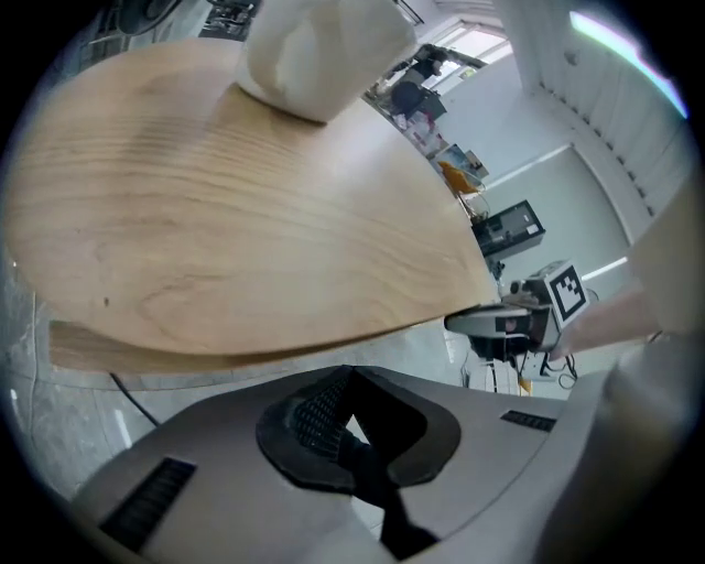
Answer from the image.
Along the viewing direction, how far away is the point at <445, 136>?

Maybe 244.0 cm.

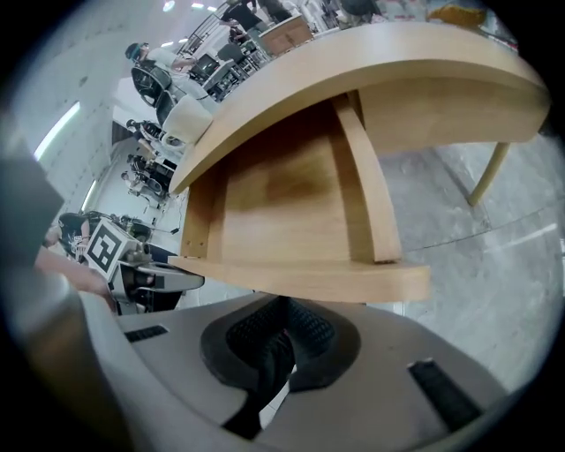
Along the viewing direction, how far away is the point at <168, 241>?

Maybe 190.9 cm.

